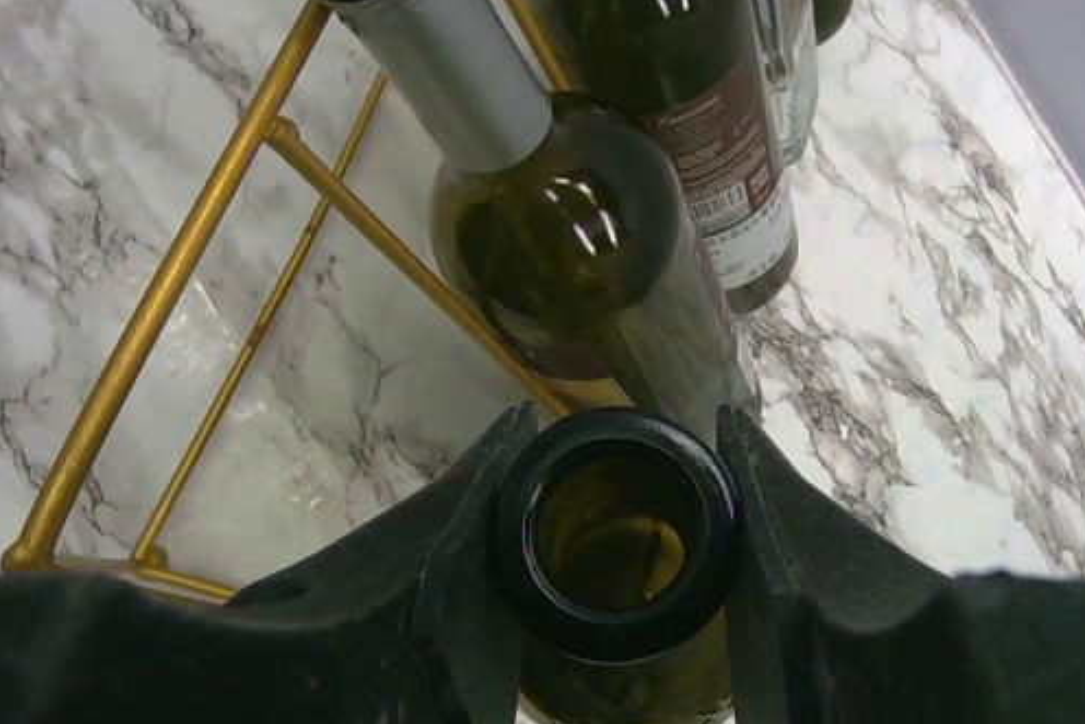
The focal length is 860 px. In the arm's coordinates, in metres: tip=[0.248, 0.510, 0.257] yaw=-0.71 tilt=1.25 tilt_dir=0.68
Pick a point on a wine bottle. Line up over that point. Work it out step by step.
Wine bottle: pixel (613, 558)
Going straight down, the gripper lands at: (382, 534)
Error right in the image ≈ -0.009 m (measured parallel to the ground, though from here the point appears right of the landing spot)
Error up in the image ≈ -0.023 m
Image right, in the arm's axes = (cos(yaw), sin(yaw)) = (cos(-0.71), sin(-0.71)) = (0.758, -0.652)
Image up, in the arm's axes = (-sin(yaw), cos(yaw)) = (0.652, 0.758)
Move = error right × image right + error up × image up = -0.009 × (0.758, -0.652) + (-0.023) × (0.652, 0.758) = (-0.022, -0.012) m
Target = tip + move = (0.248, 0.510) + (-0.022, -0.012) = (0.226, 0.498) m
Length of the move = √((-0.022)² + (-0.012)²) = 0.025 m
Already lined up (within 0.02 m)? 0.025 ≥ 0.02, so no
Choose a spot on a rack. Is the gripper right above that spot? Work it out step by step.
Rack: pixel (263, 127)
Going straight down, the gripper lands at: (382, 534)
Error right in the image ≈ -0.065 m
Error up in the image ≈ 0.056 m
Image right, in the arm's axes = (cos(yaw), sin(yaw)) = (cos(-0.71), sin(-0.71)) = (0.758, -0.652)
Image up, in the arm's axes = (-sin(yaw), cos(yaw)) = (0.652, 0.758)
Move = error right × image right + error up × image up = -0.065 × (0.758, -0.652) + 0.056 × (0.652, 0.758) = (-0.013, 0.085) m
Target = tip + move = (0.248, 0.510) + (-0.013, 0.085) = (0.235, 0.595) m
Length of the move = √((-0.013)² + 0.085²) = 0.086 m
Lined up (within 0.02 m)? 0.086 ≥ 0.02, so no
